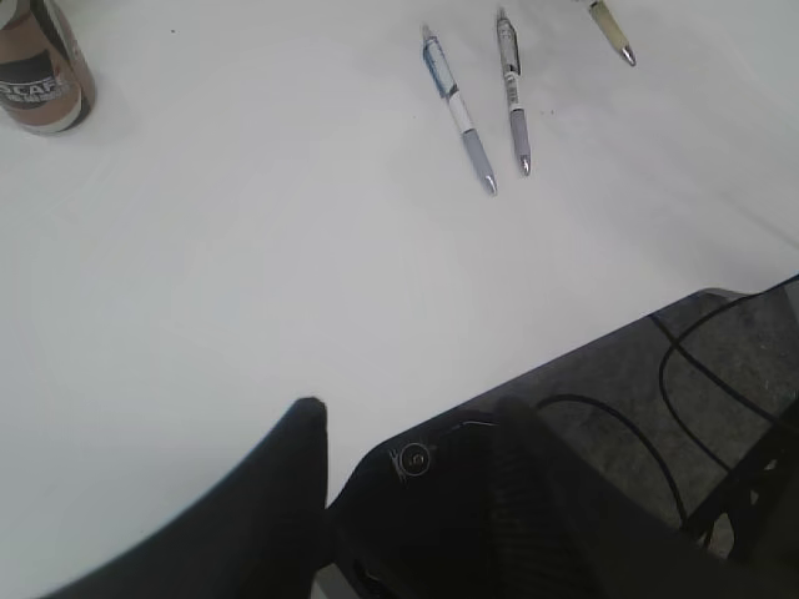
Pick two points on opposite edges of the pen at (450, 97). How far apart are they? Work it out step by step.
Physical size ≈ 14.7 cm
Edges: (422, 29), (492, 194)
Apparent size = √((492 − 422)² + (194 − 29)²) = 179 px
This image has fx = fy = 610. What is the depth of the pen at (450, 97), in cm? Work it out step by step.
Distance from the camera = focal length × physical size ÷ apparent size = 610 × 14.7 ÷ 179 = 50.1 cm
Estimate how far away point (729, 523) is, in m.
0.527
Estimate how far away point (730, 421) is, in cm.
142.9
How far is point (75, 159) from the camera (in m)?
0.407
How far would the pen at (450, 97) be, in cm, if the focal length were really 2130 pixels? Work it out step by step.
Distance from the camera = focal length × physical size ÷ apparent size = 2130 × 14.7 ÷ 179 = 174.9 cm
